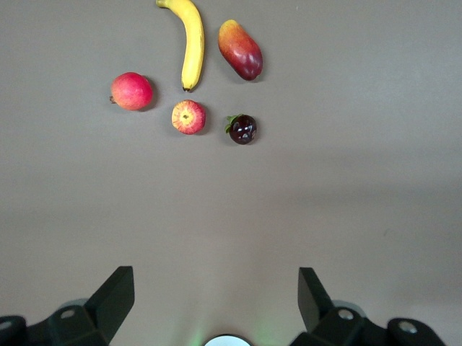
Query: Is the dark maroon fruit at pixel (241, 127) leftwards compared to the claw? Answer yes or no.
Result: no
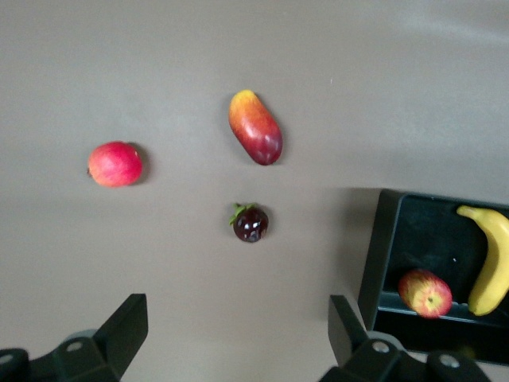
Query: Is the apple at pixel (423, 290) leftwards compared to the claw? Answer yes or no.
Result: no
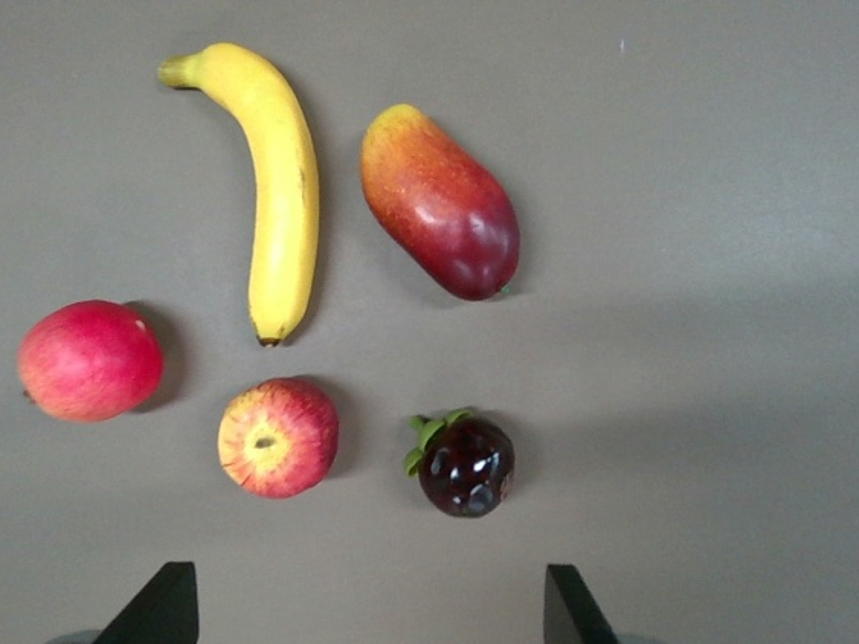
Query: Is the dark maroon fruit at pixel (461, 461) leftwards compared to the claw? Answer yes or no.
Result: no
